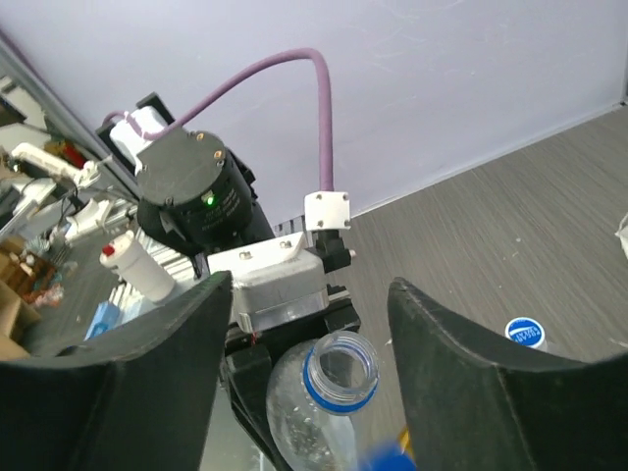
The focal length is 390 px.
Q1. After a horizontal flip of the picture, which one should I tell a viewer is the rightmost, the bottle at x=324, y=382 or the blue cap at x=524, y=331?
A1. the bottle

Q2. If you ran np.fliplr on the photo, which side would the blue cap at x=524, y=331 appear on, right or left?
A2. left

